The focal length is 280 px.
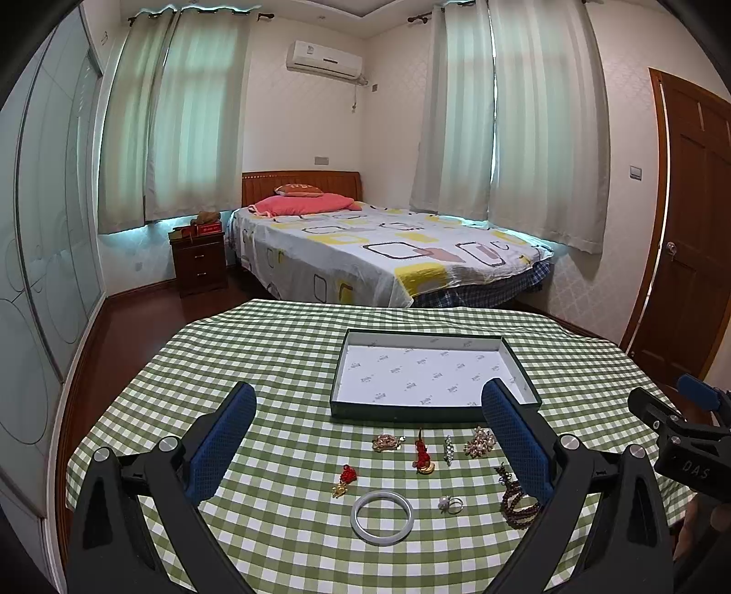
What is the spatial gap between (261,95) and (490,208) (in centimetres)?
238.2

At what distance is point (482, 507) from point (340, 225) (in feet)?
5.24

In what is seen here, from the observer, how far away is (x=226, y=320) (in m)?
0.64

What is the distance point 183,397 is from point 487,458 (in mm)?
486

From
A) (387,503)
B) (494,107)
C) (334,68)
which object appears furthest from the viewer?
(334,68)

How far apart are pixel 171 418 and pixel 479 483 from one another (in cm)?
45.9

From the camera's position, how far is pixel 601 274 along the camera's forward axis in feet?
4.50

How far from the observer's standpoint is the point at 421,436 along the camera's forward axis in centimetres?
36.0

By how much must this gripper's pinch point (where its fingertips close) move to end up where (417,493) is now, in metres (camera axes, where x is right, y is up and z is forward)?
(0.058, -0.190, 0.145)

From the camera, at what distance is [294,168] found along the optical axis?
256.8 centimetres

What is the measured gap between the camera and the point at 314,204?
2272mm

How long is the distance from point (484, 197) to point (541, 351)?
1.72 m

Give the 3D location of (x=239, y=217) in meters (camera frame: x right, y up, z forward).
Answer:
(-1.073, 0.727, 2.060)

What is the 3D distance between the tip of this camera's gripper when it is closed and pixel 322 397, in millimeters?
327

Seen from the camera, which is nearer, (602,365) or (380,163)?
(602,365)

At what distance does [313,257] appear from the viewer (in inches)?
44.88

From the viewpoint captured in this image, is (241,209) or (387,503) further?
(241,209)

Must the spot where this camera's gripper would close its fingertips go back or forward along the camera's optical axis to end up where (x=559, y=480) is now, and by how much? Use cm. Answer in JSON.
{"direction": "back", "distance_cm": 8.0}

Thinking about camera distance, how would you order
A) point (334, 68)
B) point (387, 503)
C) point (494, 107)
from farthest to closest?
point (334, 68)
point (494, 107)
point (387, 503)

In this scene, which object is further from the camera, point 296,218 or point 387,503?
point 296,218

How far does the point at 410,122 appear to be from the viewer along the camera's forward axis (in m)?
2.30

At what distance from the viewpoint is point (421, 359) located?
1.748ft

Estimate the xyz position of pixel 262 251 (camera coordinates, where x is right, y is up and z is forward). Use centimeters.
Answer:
(-65.9, 32.9, 162.6)

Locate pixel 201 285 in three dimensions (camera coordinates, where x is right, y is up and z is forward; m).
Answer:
(-1.377, 0.163, 2.010)

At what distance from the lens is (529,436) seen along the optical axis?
0.238 feet

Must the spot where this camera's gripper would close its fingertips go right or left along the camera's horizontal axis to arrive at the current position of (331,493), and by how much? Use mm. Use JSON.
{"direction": "left", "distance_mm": 44}

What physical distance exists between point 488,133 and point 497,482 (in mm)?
2209
